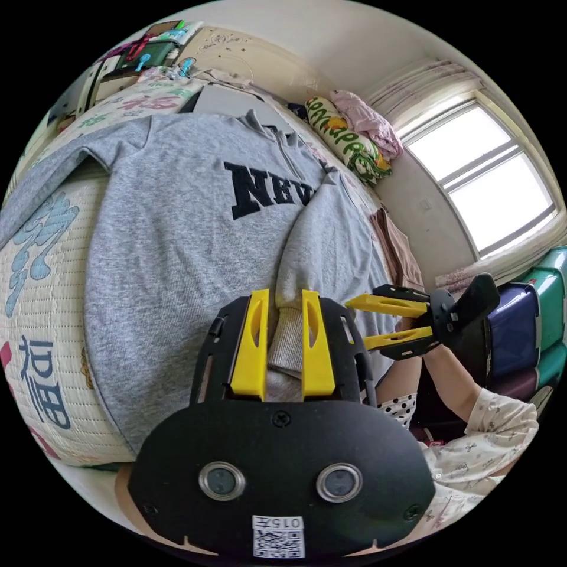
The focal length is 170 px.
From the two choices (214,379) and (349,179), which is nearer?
(214,379)

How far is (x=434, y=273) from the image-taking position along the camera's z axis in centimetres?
111.8

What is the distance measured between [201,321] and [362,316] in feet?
0.980

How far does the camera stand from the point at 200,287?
0.163 meters

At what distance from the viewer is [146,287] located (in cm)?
13.4

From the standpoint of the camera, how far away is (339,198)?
0.442 metres

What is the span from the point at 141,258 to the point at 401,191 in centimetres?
196.0

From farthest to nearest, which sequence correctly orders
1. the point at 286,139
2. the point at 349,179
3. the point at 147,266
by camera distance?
the point at 349,179 > the point at 286,139 > the point at 147,266

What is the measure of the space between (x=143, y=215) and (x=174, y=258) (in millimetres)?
81

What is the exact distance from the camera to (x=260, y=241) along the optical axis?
23.5 centimetres

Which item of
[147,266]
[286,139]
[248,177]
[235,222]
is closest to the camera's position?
[147,266]

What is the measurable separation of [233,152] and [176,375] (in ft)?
1.340

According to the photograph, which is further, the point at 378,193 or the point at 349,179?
the point at 378,193

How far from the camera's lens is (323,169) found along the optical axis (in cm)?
54.0

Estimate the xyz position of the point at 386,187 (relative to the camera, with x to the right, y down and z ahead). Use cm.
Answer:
(106.3, -106.4, 135.4)

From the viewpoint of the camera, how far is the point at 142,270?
0.446 feet

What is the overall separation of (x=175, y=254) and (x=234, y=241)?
7.8cm

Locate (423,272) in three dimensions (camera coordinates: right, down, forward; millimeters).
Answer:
(1264, -152, 1198)

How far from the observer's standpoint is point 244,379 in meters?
0.064

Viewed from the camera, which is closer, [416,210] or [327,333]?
[327,333]

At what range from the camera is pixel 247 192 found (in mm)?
251

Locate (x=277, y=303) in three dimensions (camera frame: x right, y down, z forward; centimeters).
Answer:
(-1.0, 1.8, 20.7)

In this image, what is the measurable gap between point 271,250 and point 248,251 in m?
0.038
